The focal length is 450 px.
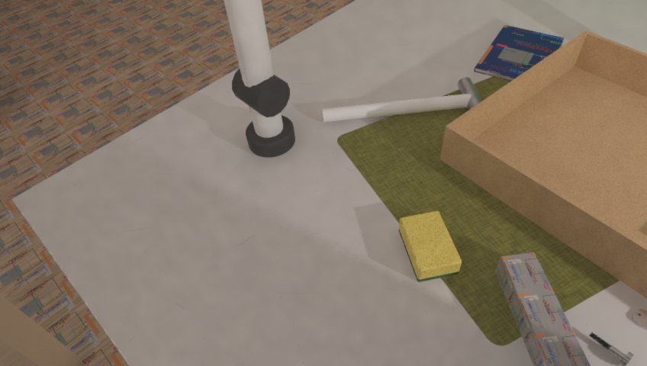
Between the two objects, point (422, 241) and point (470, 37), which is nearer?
point (422, 241)

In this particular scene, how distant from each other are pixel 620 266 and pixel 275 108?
1.778 feet

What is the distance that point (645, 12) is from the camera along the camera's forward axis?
1.03m

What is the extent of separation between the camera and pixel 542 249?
640mm

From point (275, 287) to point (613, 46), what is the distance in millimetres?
751

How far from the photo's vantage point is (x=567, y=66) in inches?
35.05

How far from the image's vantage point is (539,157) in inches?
29.70

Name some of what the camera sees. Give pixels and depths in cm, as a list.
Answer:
- book [516,52]: 94.9 cm
- sponge [429,246]: 62.1 cm
- hammer [407,106]: 83.9 cm
- bolt [613,350]: 52.9 cm

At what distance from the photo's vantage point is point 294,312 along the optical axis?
0.60m

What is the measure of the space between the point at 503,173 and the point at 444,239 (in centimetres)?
14.2

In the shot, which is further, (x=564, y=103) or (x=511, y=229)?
(x=564, y=103)

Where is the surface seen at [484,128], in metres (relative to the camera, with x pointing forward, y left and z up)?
(0.801, -0.287, 0.097)

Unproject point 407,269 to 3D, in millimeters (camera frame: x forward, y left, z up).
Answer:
(636, -119, -122)

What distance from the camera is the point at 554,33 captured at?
1004 millimetres

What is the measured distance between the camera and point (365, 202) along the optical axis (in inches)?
28.42

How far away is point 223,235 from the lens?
0.70m

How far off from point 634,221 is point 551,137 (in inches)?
7.62

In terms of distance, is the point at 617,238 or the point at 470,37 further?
the point at 470,37
